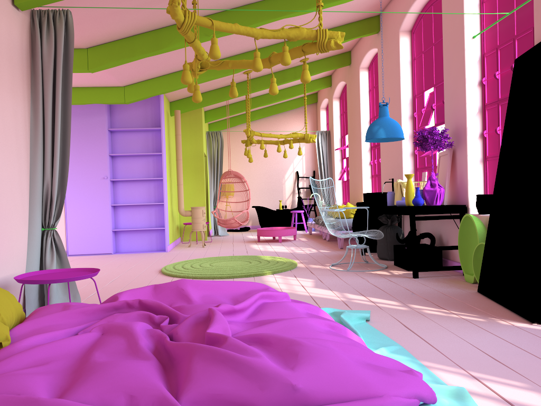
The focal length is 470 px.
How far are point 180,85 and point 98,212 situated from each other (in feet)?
9.31

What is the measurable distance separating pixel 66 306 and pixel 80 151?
6699mm

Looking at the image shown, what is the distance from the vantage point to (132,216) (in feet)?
29.6

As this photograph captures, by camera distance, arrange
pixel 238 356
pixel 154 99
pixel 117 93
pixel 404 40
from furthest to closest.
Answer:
pixel 154 99 > pixel 117 93 > pixel 404 40 > pixel 238 356

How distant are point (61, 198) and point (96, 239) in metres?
4.62

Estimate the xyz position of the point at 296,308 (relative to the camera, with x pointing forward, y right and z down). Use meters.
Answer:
(2.66, 0.15, 0.57)

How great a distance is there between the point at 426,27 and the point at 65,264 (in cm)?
583

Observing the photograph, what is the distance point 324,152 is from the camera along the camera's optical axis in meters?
12.6

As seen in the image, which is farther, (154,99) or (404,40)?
(154,99)

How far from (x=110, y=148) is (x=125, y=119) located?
25.1 inches

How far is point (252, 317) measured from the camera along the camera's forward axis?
93.0 inches

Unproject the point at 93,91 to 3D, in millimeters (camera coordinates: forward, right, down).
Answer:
(7900, -2989, -1966)

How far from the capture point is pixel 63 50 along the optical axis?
4233 millimetres

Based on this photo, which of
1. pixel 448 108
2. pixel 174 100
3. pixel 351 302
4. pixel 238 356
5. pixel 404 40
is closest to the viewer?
pixel 238 356

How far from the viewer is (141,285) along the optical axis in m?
5.44

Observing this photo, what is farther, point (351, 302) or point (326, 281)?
point (326, 281)

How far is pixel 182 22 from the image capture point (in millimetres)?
3796

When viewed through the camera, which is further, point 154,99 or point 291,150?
point 291,150

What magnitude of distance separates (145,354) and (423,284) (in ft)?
12.5

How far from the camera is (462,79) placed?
543 cm

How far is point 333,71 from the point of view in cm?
1195

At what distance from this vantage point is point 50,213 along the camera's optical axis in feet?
14.0

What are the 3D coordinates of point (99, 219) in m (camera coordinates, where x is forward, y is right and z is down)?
(8.72, -3.18, 0.21)
